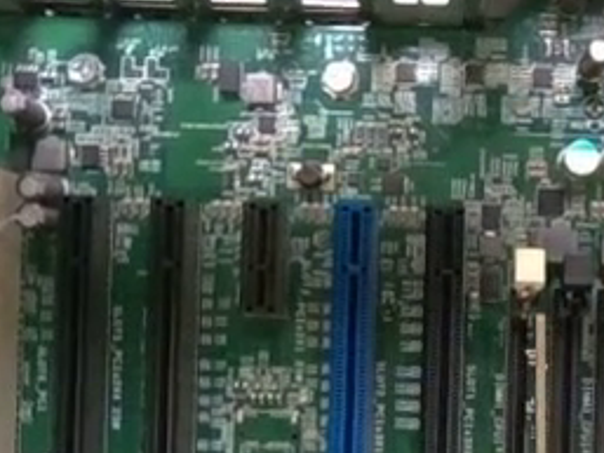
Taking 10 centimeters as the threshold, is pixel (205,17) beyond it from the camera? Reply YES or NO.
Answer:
YES.
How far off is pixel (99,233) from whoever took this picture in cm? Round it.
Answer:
22
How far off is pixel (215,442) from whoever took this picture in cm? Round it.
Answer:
22
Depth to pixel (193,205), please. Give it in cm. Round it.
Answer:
22
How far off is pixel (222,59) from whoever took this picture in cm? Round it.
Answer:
23
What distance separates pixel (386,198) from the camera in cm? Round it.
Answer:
22
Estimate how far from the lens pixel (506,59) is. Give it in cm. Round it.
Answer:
22
